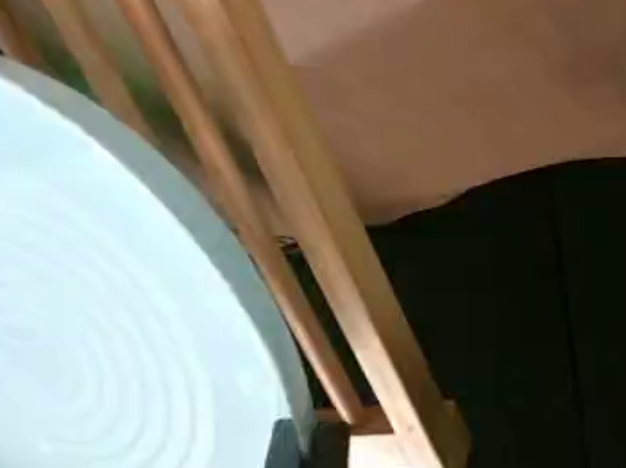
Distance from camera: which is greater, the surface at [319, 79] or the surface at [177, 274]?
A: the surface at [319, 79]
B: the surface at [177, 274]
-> A
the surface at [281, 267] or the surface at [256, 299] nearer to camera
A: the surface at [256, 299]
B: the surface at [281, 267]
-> A
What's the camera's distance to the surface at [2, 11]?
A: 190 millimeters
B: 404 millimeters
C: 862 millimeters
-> A
